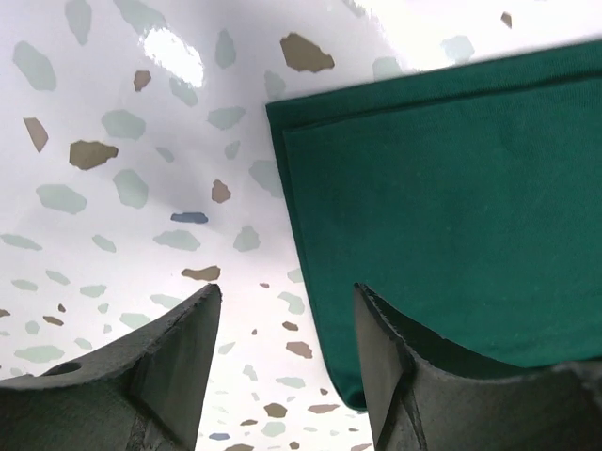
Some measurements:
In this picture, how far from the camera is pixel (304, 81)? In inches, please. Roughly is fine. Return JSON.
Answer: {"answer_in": 5}
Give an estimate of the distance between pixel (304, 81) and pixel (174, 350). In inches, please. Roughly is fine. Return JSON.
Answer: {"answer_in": 4}
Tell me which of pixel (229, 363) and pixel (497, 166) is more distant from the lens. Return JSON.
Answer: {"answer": "pixel (229, 363)"}
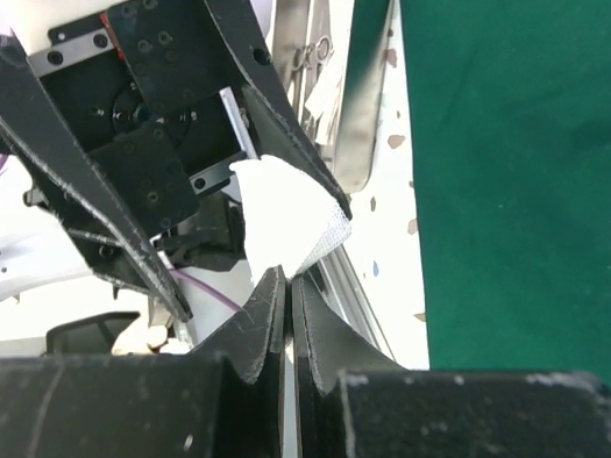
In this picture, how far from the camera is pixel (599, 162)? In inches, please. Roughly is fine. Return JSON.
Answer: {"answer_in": 10}
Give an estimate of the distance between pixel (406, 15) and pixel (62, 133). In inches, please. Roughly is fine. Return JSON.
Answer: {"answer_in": 12}
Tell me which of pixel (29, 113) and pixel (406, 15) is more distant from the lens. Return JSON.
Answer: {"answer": "pixel (406, 15)"}
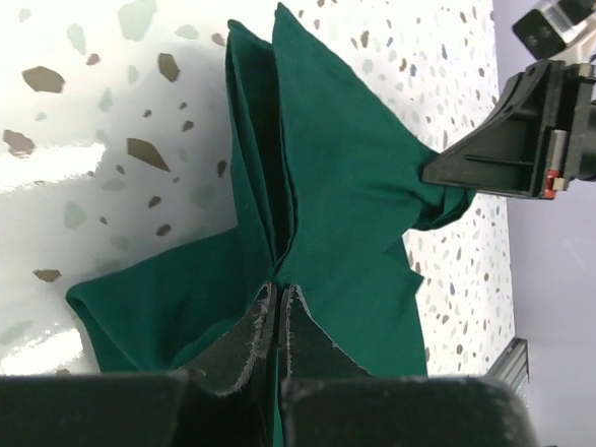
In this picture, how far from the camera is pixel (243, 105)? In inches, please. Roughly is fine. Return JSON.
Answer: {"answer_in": 8}
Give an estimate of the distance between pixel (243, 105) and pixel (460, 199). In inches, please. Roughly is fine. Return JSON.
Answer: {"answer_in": 8}
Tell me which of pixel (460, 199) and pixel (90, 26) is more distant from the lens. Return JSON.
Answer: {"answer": "pixel (460, 199)"}
